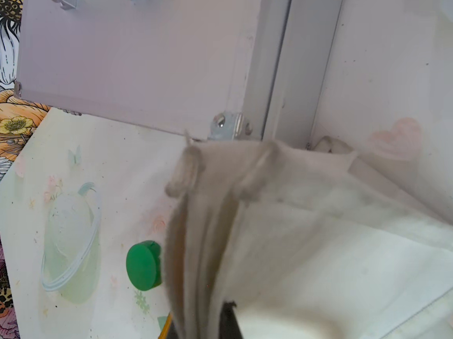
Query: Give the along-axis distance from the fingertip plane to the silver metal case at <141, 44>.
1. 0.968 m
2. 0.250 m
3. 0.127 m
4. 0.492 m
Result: 3.
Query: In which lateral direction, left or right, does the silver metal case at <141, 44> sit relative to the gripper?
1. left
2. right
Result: 1.
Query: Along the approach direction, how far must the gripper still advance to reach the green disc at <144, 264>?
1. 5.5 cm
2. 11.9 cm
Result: 2.
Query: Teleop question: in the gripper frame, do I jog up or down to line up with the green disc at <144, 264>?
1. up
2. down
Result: 2.
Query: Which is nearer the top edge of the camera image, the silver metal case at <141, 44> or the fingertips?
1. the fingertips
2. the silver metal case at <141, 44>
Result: 2.
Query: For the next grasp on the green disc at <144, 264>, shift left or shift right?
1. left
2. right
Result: 1.
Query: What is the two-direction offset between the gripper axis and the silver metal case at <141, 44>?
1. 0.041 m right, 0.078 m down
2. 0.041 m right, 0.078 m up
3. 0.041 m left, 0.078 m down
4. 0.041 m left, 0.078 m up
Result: 4.
